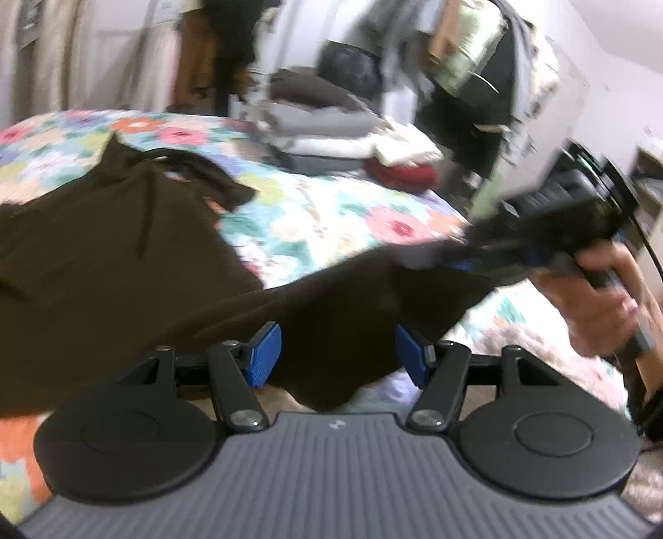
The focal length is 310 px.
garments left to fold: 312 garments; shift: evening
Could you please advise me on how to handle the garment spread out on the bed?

Grip it gently by an edge and lift slowly so the fabric doesn't stretch or snag.

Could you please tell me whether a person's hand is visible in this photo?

Yes, at the right.

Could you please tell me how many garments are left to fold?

There are 312 garments left to fold.

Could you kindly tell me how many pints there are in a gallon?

8 pints

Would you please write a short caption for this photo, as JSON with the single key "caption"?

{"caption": "A dark brown garment being spread out on a flowery bedspread"}

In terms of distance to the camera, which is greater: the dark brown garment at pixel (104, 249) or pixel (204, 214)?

Pixel (204, 214).

